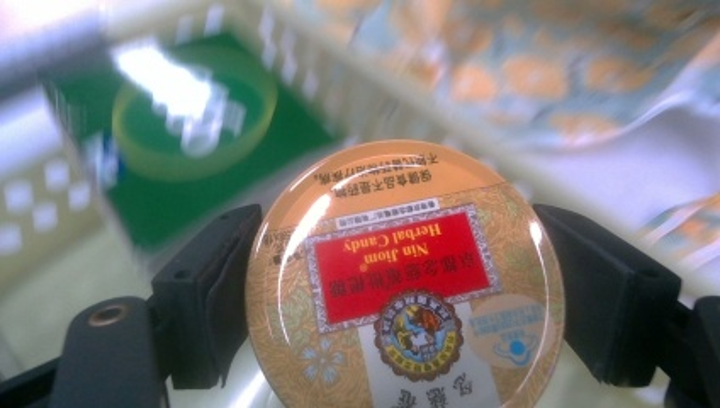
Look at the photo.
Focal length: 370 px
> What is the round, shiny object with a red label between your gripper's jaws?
A tin of Nin Jiom Herbal Candy
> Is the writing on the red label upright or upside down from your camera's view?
The writing on the red label is upside down.
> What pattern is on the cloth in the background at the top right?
Orange blotches on pale blue-grey
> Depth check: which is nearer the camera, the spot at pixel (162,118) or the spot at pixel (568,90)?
the spot at pixel (162,118)
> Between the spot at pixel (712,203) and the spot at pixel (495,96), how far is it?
147 mm
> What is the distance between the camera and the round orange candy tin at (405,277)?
64 mm
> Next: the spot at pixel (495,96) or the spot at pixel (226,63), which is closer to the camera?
the spot at pixel (226,63)
